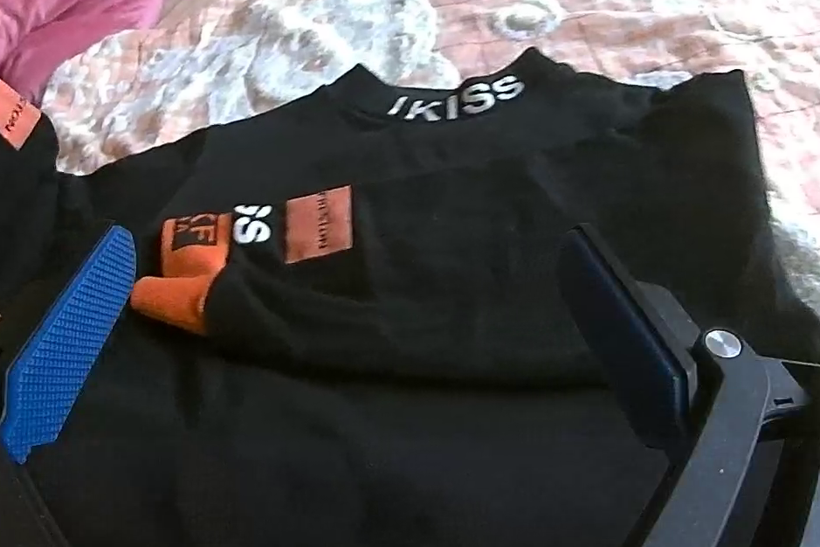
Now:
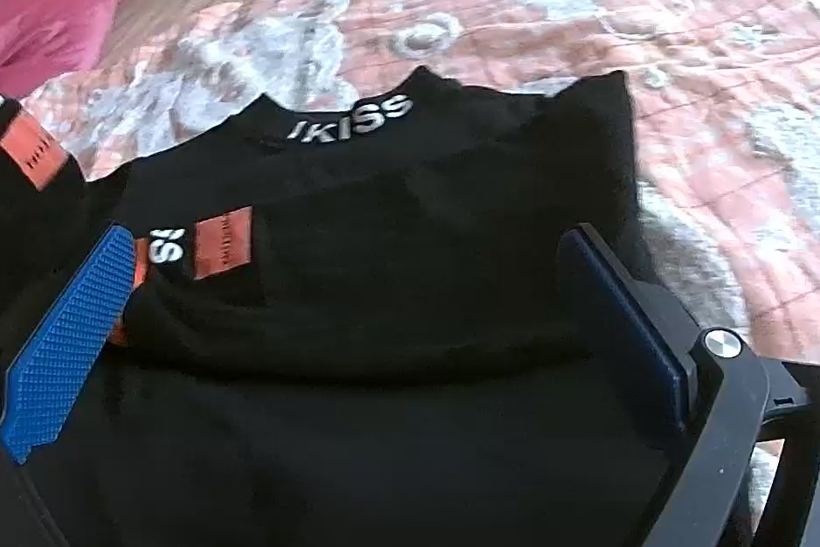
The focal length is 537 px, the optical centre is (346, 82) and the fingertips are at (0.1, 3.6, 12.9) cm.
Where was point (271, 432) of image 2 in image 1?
[381, 438]
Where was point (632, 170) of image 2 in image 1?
[760, 173]
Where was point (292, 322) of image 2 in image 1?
[401, 316]
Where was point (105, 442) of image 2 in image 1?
[181, 442]
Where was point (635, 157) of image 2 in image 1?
[760, 160]
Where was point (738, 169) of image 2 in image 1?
out of view
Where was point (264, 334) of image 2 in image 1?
[369, 328]
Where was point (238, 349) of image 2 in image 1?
[340, 343]
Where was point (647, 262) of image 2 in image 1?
[776, 267]
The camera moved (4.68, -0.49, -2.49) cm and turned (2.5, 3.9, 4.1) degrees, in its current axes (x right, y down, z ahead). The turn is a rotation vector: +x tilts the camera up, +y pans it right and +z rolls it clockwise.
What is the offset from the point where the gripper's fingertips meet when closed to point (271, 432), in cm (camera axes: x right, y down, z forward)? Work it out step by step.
Same point in image 1: (381, 438)
Lens distortion: too large to triangulate
Estimated depth ≈ 20.3 cm
Right of the camera ≈ -3.4 cm
Down from the camera ≈ 15.8 cm
Offset = (right, down, depth) - fingertips = (-3.4, 15.8, 20.3) - (0.1, 3.6, 12.9) = (-3.5, 12.2, 7.4) cm
If I closed now, would that point be between the fingertips? no
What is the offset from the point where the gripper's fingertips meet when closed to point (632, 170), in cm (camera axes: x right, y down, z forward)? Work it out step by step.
Same point in image 1: (760, 173)
Lens distortion: too large to triangulate
Estimated depth ≈ 23.5 cm
Right of the camera ≈ 14.1 cm
Down from the camera ≈ 4.4 cm
Offset = (right, down, depth) - fingertips = (14.1, 4.4, 23.5) - (0.1, 3.6, 12.9) = (14.0, 0.8, 10.6) cm
If I closed now, would that point be between the fingertips? no
